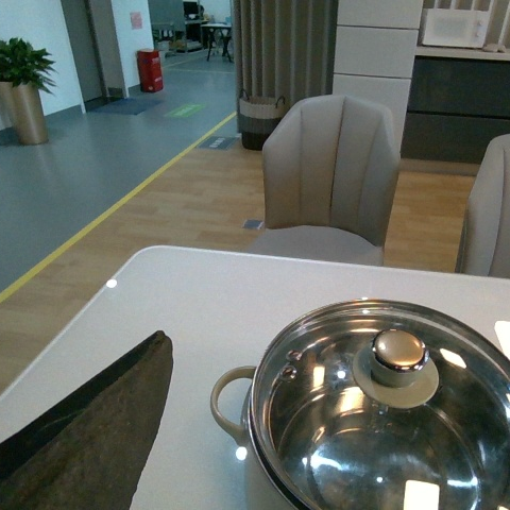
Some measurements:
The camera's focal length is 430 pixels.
* **depth to the lid @ 432,432:** 41 centimetres
* **shift to point the jaws at the lid @ 432,432:** 11 centimetres right, 28 centimetres down
